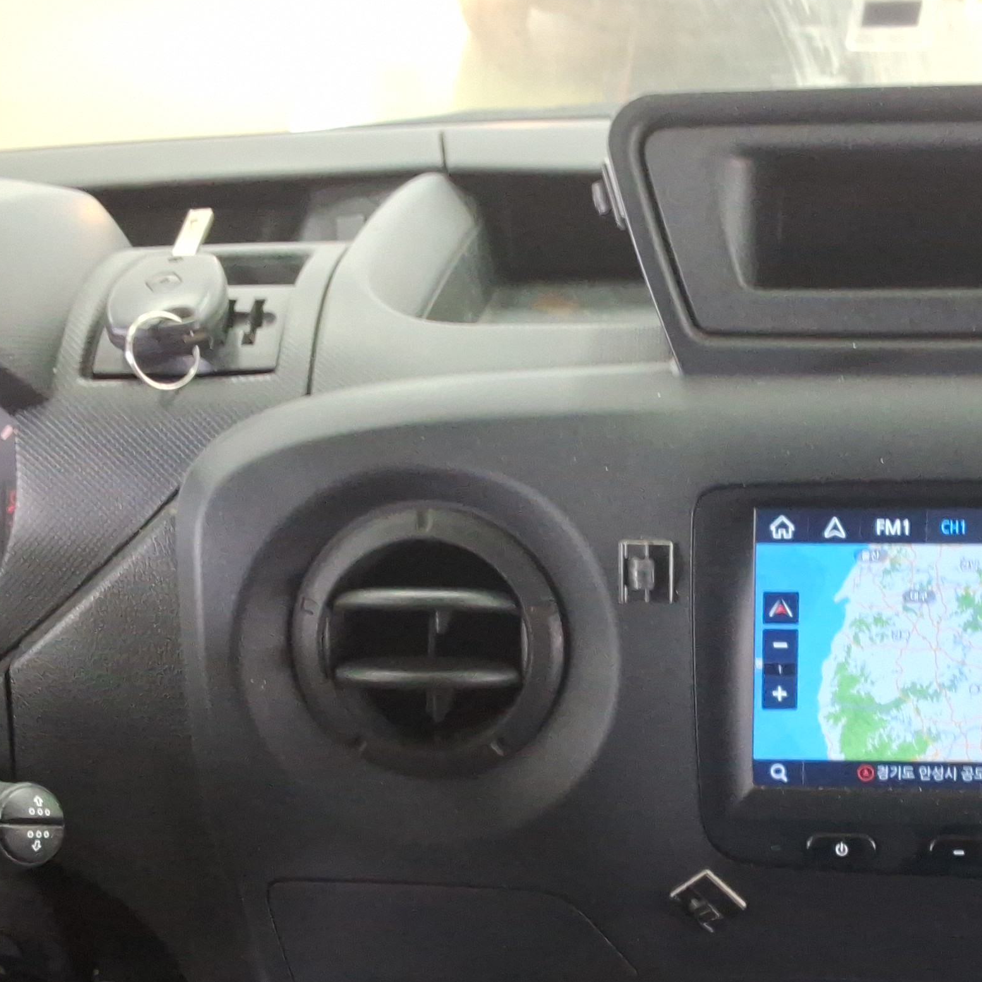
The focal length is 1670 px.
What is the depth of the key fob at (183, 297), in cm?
58.0
